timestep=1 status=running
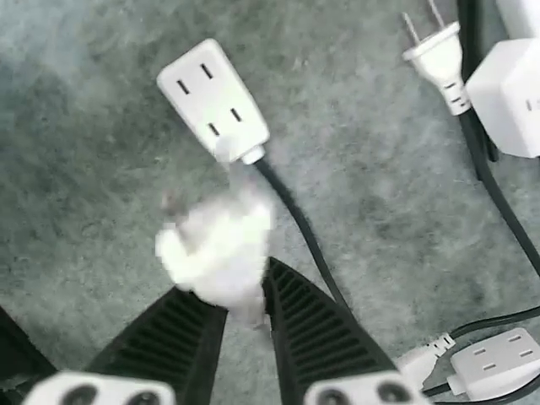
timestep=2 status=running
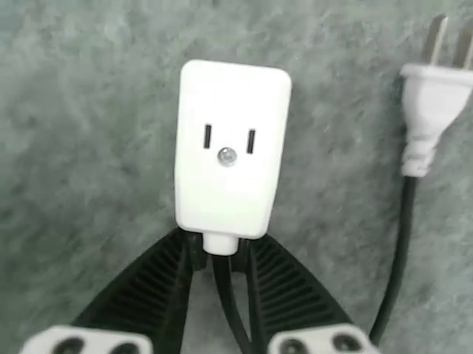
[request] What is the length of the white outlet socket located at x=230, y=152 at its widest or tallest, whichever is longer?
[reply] Approx. 6.0 centimetres.
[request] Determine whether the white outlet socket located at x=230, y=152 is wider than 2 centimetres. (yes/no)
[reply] Yes.
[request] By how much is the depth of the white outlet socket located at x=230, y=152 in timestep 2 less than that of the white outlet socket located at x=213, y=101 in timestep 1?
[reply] 6.4 centimetres.
